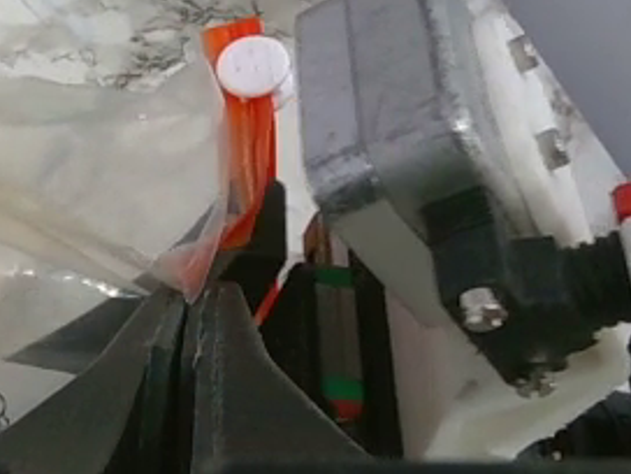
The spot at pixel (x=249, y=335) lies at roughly 12 cm from the camera.
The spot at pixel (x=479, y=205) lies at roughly 11 cm from the camera.
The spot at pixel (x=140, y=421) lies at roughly 9 cm from the camera.
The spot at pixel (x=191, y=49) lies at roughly 43 cm from the camera.
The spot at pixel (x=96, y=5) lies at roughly 40 cm from the camera.
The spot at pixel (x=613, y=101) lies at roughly 67 cm from the camera.
